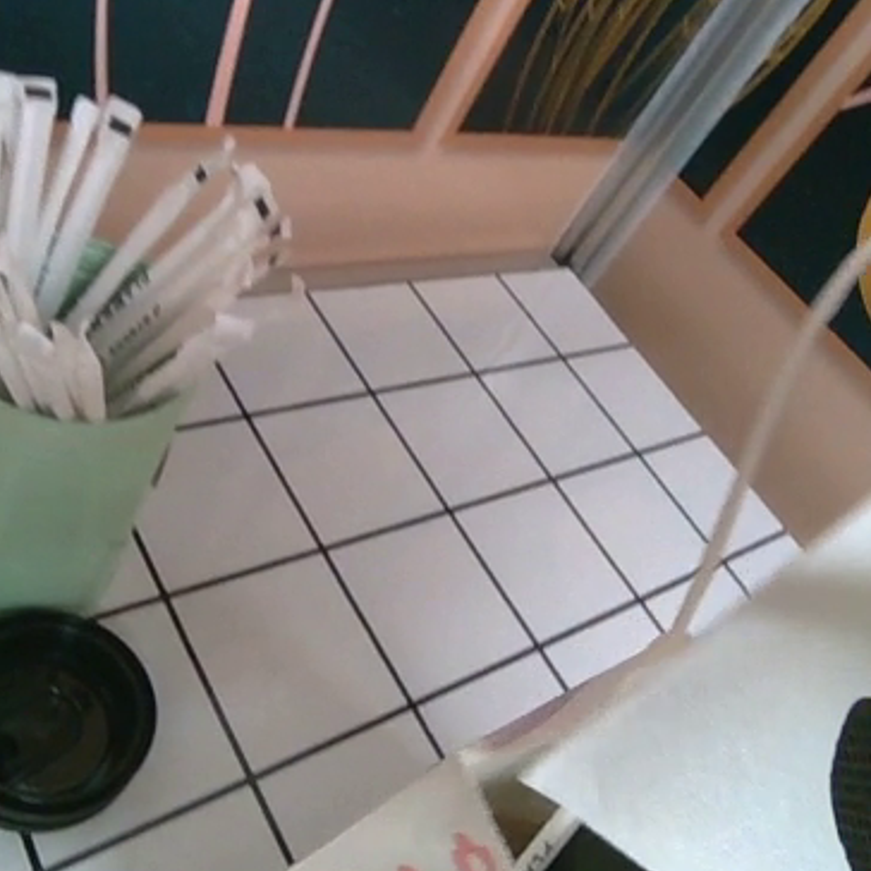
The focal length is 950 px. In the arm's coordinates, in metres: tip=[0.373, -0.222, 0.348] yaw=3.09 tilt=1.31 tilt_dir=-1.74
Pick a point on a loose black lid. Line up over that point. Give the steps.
Loose black lid: pixel (44, 714)
Spot straight below the gripper: below the picture
Offset right in the picture ≈ -0.012 m
Offset up in the picture ≈ 0.156 m
Picture right, in the arm's axes = (cos(yaw), sin(yaw)) = (cos(3.09), sin(3.09)) = (-0.999, 0.052)
Picture up, in the arm's axes = (-sin(yaw), cos(yaw)) = (-0.052, -0.999)
Move = offset right × picture right + offset up × picture up = -0.012 × (-0.999, 0.052) + 0.156 × (-0.052, -0.999) = (0.004, -0.156) m
New position = tip + move = (0.373, -0.222) + (0.004, -0.156) = (0.377, -0.378) m
Length of the move = √(0.004² + (-0.156)²) = 0.156 m
Lined up to begin with (within 0.02 m)? 0.156 ≥ 0.02, so no
